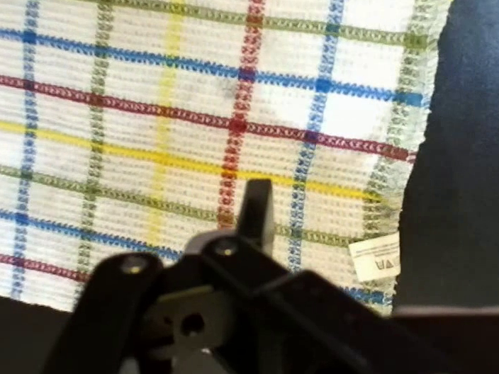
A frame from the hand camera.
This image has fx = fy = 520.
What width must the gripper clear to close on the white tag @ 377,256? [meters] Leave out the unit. 0.027
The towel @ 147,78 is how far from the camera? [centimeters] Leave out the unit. 29.6
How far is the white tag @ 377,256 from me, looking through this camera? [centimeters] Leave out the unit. 28.7
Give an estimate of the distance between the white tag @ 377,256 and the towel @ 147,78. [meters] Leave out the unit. 0.164
